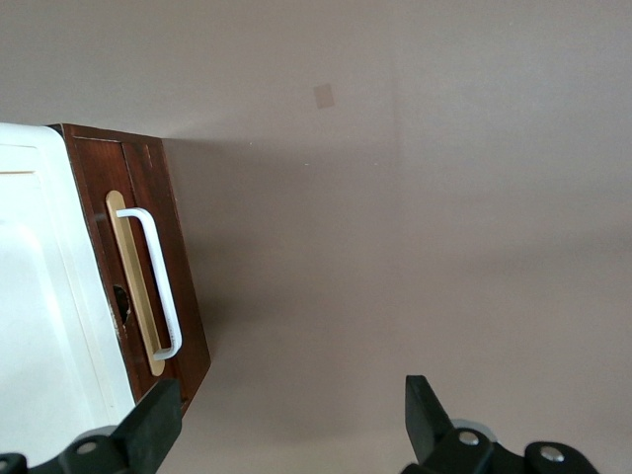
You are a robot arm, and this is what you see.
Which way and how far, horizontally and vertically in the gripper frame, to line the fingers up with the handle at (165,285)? left by 15.2 centimetres; down by 3.5 centimetres
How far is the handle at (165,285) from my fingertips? 29.1 centimetres
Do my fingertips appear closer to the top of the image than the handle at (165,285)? no
